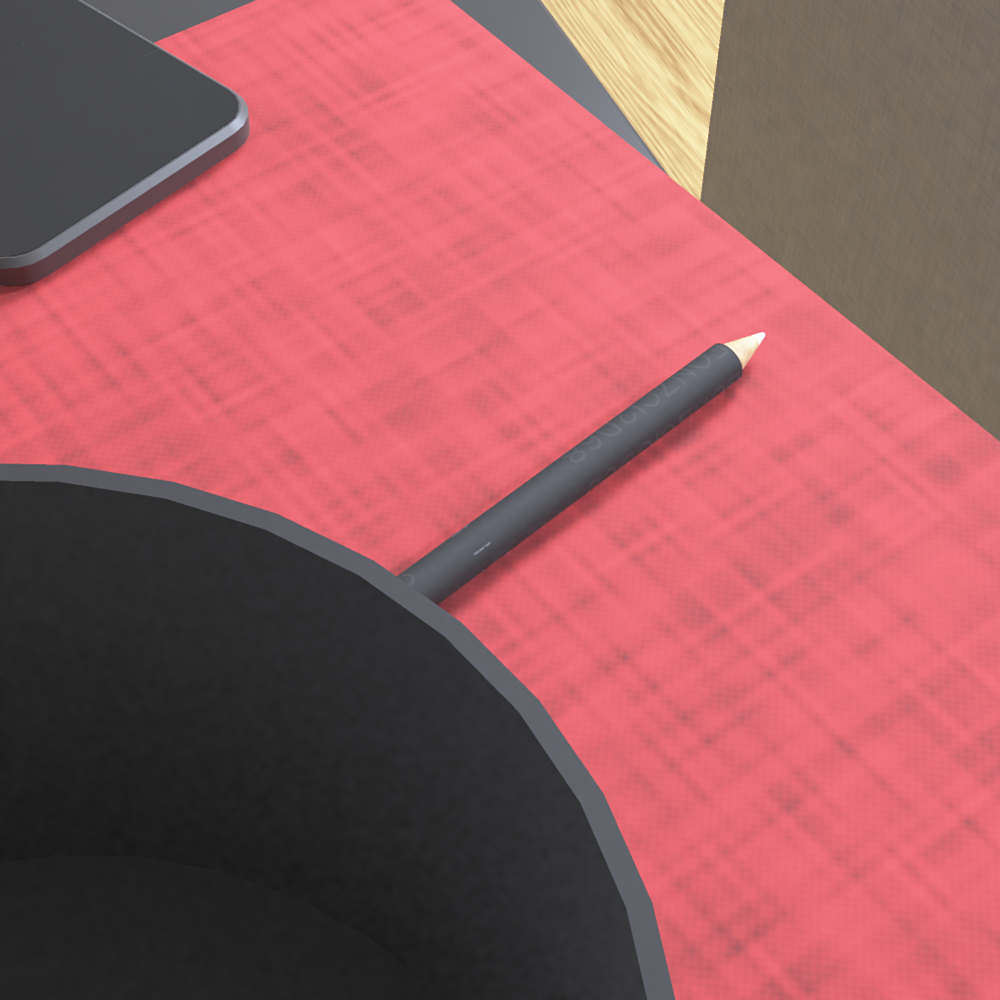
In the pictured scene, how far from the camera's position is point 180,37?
47.3 cm

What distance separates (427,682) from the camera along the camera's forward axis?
24.9 centimetres

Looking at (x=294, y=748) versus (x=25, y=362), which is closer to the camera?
(x=294, y=748)

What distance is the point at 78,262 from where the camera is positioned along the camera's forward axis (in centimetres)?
42.1

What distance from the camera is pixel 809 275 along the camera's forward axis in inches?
46.22

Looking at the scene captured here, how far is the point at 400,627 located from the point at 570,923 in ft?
0.14

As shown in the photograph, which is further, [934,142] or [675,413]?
[934,142]

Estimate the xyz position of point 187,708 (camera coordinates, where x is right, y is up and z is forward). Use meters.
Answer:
(-0.046, -0.031, 0.287)

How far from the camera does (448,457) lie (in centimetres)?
38.6

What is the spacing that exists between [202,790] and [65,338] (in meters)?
0.14

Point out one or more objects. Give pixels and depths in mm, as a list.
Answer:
- pen [578, 471]: 373 mm

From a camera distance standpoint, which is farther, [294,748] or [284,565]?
[294,748]

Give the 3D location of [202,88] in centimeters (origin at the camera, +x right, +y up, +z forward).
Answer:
(-6.8, 9.4, 44.7)

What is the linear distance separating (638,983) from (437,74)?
0.976 ft

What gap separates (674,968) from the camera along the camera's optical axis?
1.033 feet

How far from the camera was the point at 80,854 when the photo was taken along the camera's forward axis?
32.2cm

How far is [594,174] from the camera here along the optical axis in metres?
0.44

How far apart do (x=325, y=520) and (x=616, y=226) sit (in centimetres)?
10.4
